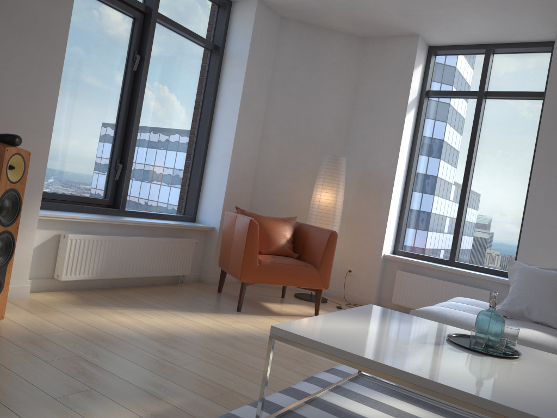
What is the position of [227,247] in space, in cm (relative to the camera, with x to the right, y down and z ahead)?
(-47, 35, 445)

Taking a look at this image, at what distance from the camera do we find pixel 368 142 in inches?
213

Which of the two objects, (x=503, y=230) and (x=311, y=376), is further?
(x=503, y=230)

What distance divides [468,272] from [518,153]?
136 cm

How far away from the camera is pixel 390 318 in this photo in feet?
8.52

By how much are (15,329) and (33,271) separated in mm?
912

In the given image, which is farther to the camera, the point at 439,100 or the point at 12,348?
the point at 439,100

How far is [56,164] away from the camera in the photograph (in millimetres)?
3923

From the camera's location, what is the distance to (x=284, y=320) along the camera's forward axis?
4027mm

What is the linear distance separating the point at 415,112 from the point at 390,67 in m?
0.58

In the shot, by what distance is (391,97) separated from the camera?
531 centimetres

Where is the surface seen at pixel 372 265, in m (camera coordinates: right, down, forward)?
(1.03, 0.61, 5.27)

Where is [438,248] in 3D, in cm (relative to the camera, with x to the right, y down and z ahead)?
(178, 44, 536)

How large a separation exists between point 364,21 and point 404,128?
47.4 inches

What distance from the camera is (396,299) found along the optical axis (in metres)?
5.13

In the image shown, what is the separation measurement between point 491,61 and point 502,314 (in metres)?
3.00

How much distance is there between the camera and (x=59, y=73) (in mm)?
3344

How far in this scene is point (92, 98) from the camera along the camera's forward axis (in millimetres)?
4103

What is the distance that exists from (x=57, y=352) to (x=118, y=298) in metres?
1.32

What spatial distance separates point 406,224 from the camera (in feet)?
18.3

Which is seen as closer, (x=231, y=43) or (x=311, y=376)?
(x=311, y=376)

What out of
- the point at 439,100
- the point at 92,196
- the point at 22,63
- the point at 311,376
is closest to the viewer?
the point at 311,376

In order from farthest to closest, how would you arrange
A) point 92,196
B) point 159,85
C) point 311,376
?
point 159,85 > point 92,196 > point 311,376
